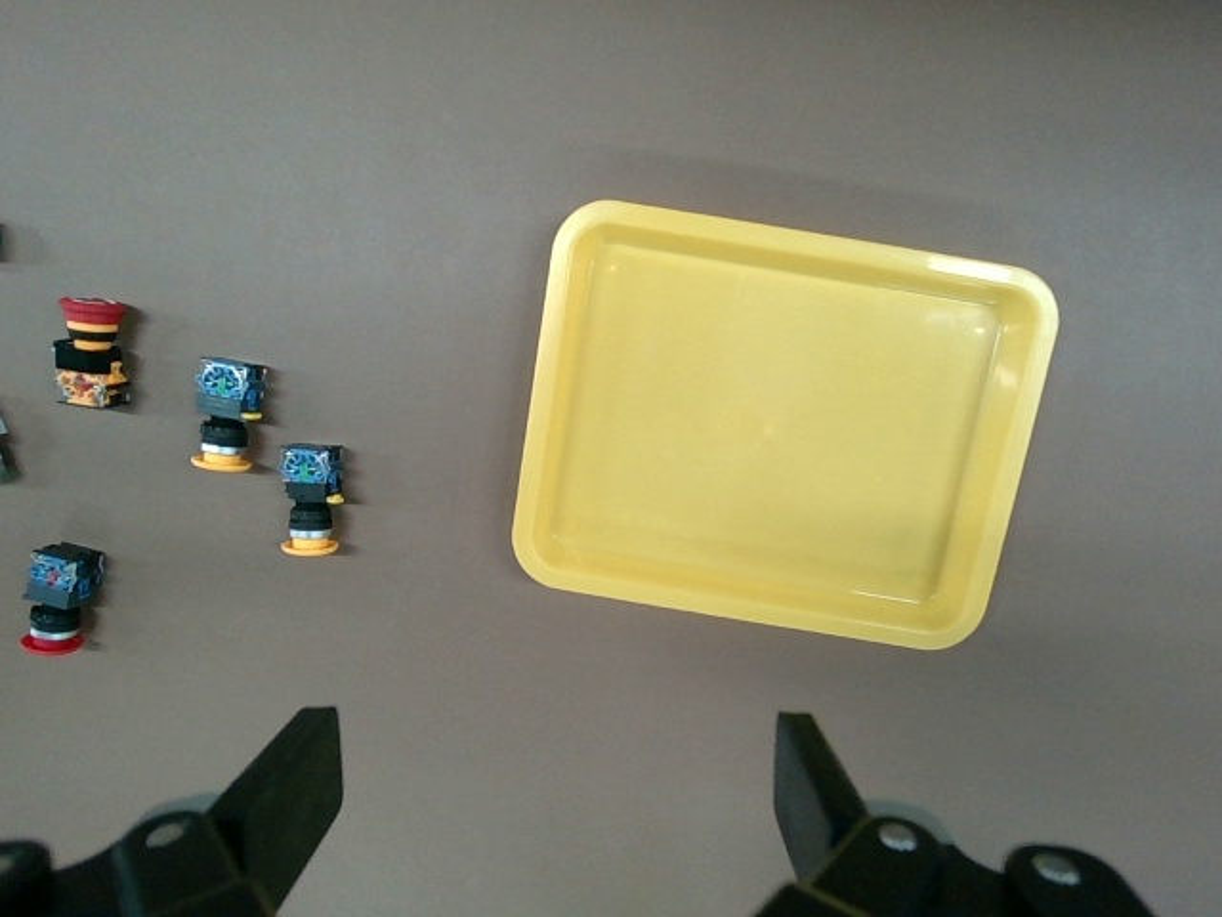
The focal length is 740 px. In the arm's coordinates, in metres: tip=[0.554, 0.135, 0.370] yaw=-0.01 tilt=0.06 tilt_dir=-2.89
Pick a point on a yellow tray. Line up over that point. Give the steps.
Yellow tray: at (783, 602)
Going straight down, the gripper lands at: (627, 475)
Gap right in the image ≈ 0.111 m
Gap up in the image ≈ -0.090 m
Image right, in the arm's axes = (cos(yaw), sin(yaw)) = (cos(-0.01), sin(-0.01)) = (1.000, -0.010)
Image up, in the arm's axes = (-sin(yaw), cos(yaw)) = (0.010, 1.000)
Move = gap right × image right + gap up × image up = 0.111 × (1.000, -0.010) + (-0.090) × (0.010, 1.000) = (0.110, -0.091) m
Goal = tip + move = (0.554, 0.135) + (0.110, -0.091) = (0.664, 0.044) m
Distance to move = √(0.110² + (-0.091)²) = 0.143 m
Lined up before moving (within 0.02 m)? 0.143 ≥ 0.02, so no
